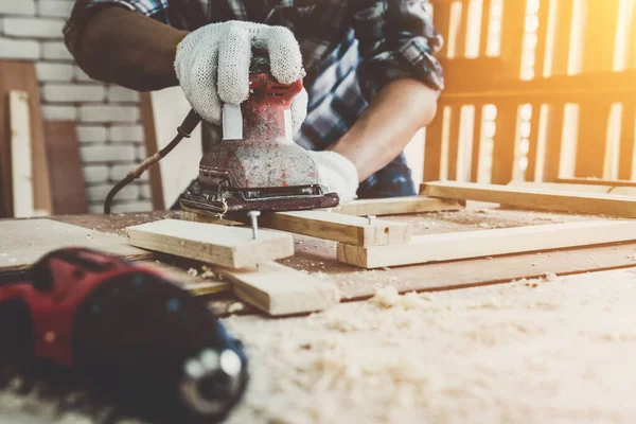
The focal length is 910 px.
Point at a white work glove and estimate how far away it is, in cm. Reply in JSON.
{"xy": [230, 66], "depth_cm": 81.4}
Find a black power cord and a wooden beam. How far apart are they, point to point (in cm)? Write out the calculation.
Black power cord: at (155, 157), depth ≈ 98.2 cm
Wooden beam: at (211, 243), depth ≈ 65.4 cm
Gap across the image ≈ 12.9 cm
Depth gap = 98.2 − 65.4 = 32.8 cm
Total distance = √(gap across the image² + depth gap²) = √(12.9² + 32.8²) = 35.2 cm
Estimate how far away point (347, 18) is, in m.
1.235
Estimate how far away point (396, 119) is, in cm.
117.7
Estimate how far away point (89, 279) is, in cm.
49.2
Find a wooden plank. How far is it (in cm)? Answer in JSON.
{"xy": [328, 226], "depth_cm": 74.8}
